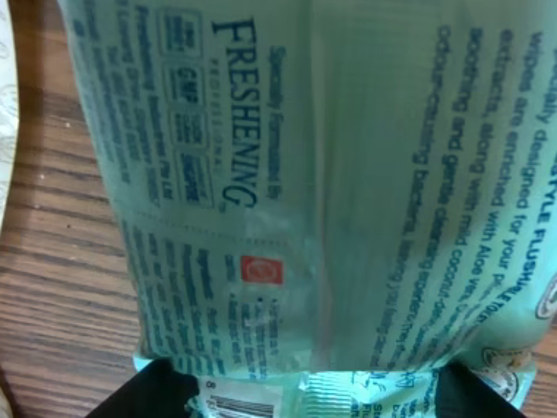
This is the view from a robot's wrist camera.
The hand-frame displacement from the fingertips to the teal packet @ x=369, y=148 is 0.7 centimetres right, 5.2 centimetres up and 1.0 centimetres back.
